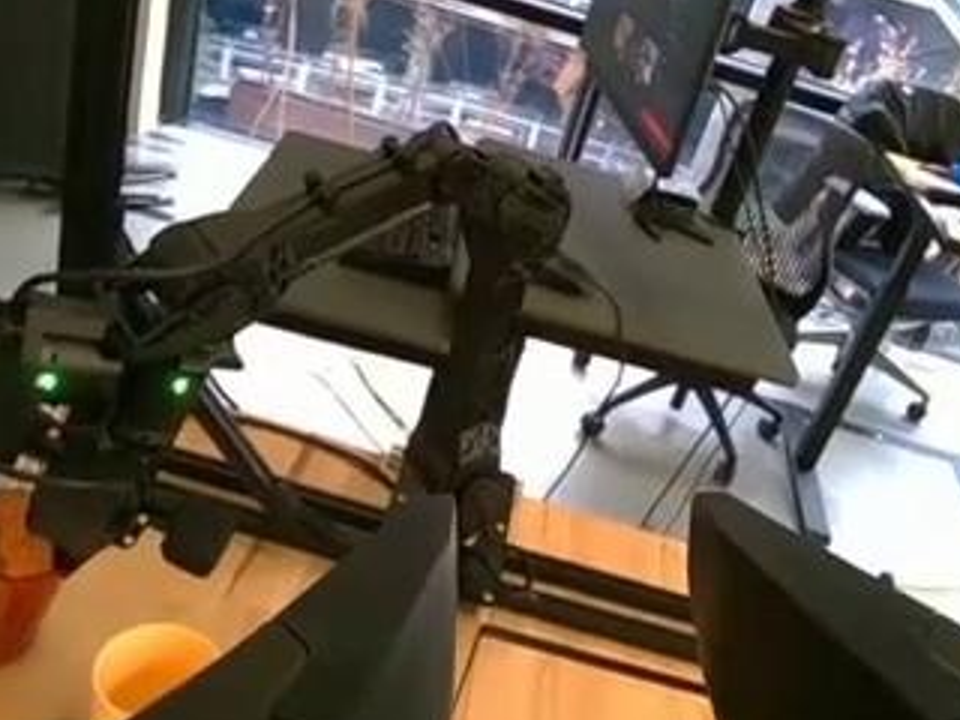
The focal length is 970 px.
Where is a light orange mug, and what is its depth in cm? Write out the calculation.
Location: (151, 655)
Edges: (95, 695), (192, 630)
Span in the image = √((192 − 95)² + (695 − 630)²) = 117 px
Physical span ≈ 7.7 cm
Distance from the camera = focal length × physical span ÷ span in the image = 970 × 7.7 ÷ 117 = 63.8 cm
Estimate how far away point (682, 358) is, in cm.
121.8
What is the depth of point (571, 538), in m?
1.05
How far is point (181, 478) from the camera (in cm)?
95.8
